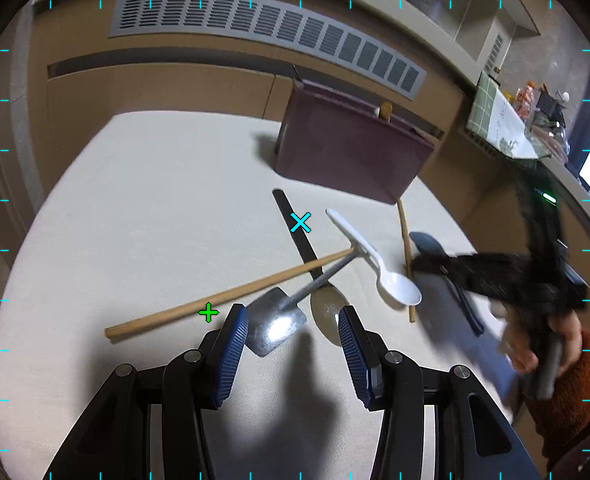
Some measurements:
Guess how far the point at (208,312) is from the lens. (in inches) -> 5.5 inches
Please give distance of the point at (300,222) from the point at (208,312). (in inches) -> 4.8 inches
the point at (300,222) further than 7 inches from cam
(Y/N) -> Y
